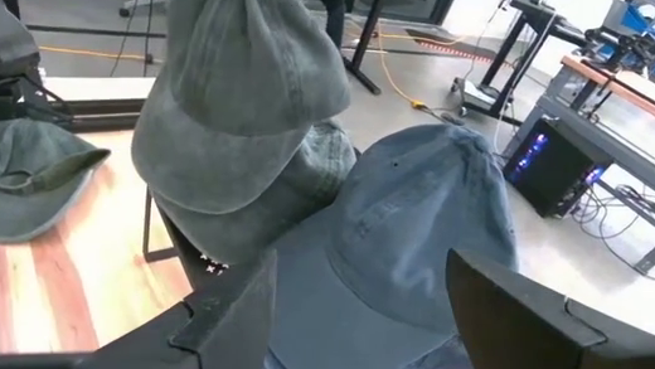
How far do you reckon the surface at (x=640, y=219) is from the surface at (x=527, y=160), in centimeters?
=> 89.6 cm
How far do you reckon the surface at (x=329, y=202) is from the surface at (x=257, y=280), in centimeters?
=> 31.6 cm
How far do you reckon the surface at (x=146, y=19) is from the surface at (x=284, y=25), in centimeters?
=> 328.3 cm
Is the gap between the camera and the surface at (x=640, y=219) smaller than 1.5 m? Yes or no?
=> no
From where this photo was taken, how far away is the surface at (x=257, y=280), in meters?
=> 0.085 m
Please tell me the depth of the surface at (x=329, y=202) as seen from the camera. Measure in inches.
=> 15.8 in
